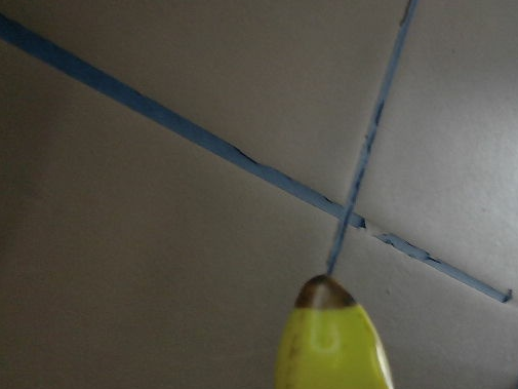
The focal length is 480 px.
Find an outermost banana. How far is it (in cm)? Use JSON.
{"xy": [331, 363], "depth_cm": 12.3}
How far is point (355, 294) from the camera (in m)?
0.387
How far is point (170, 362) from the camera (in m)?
0.285
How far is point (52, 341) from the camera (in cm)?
24.1
